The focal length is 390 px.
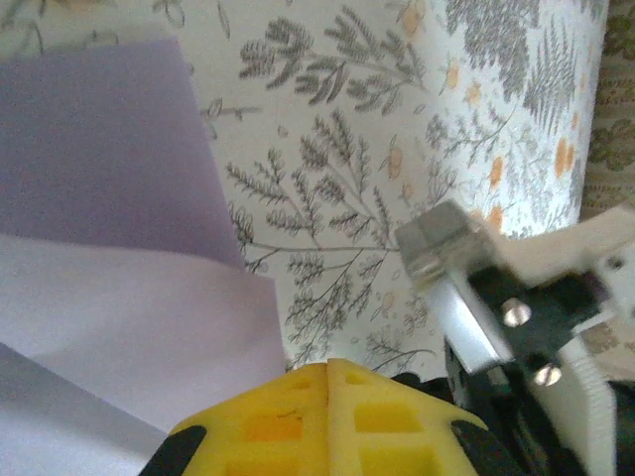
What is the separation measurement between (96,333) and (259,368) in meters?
0.058

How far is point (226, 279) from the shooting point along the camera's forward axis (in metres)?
0.121

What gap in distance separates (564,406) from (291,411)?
87 millimetres

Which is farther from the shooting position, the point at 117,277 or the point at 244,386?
the point at 244,386

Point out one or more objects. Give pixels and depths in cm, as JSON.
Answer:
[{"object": "paper", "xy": [109, 297], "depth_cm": 9.7}]

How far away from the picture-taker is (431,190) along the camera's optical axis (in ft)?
0.681

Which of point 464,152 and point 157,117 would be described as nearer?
point 157,117

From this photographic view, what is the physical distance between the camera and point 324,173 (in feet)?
0.480

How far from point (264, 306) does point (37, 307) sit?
0.066 m

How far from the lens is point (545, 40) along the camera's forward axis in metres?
0.307

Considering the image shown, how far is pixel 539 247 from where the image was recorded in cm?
9.4

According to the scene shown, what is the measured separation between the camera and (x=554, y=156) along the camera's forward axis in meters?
0.376

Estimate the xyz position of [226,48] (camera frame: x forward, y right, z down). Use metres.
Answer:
(0.110, -0.027, -0.055)

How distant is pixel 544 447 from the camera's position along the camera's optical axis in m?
0.113

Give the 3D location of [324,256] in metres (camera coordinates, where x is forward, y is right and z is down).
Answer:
(0.153, 0.002, 0.007)

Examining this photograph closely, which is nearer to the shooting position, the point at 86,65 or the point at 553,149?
the point at 86,65

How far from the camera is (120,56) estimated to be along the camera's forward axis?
0.090 meters

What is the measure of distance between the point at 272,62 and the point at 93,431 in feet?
0.381
